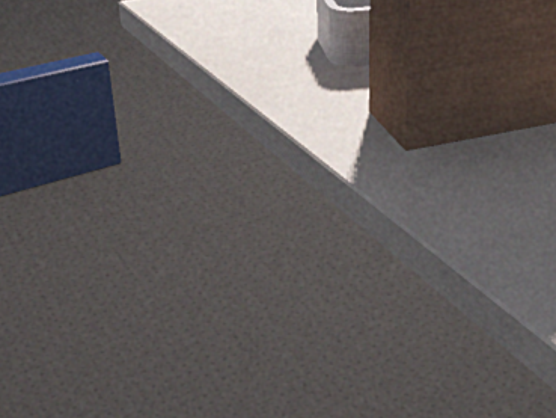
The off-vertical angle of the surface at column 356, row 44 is 0 degrees.
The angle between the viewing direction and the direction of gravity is 58 degrees.
